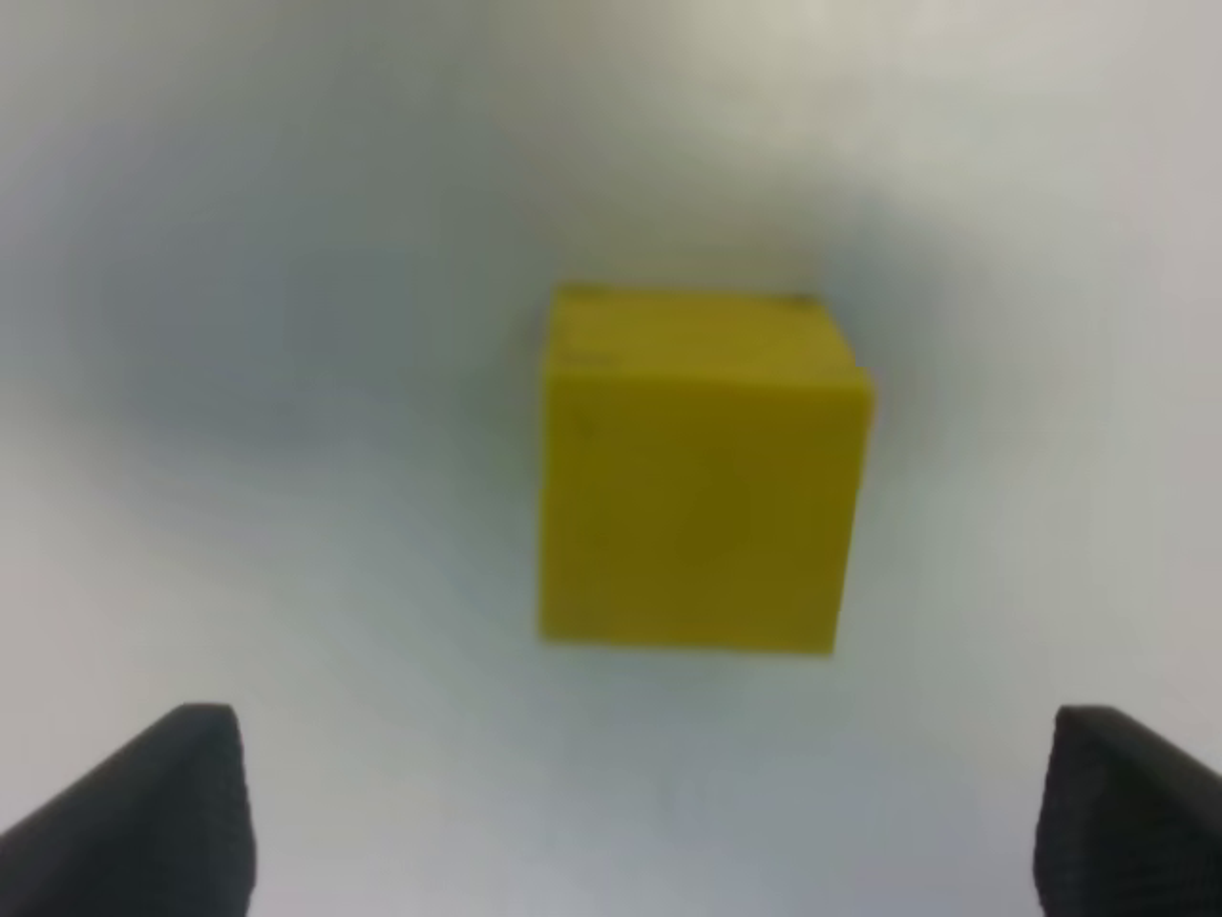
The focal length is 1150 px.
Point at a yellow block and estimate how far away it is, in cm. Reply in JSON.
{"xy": [697, 467], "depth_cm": 13.6}
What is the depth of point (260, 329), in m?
0.165
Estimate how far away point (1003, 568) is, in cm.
18.4
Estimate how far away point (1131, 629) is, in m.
0.189
